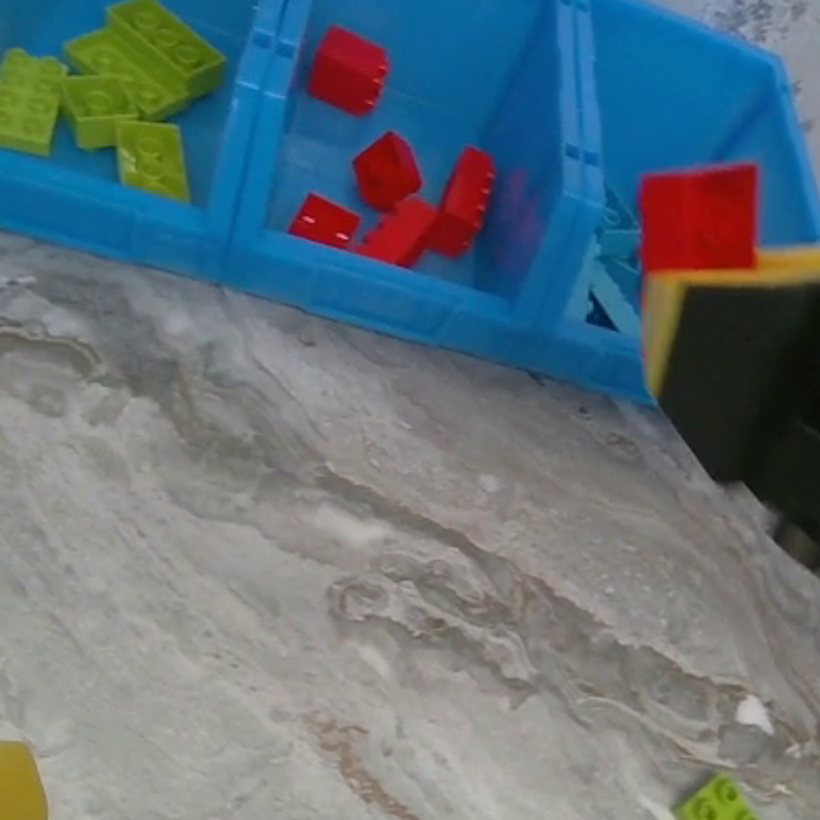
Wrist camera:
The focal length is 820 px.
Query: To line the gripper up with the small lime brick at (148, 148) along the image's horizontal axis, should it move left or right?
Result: left
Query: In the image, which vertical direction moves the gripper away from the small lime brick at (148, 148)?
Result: down
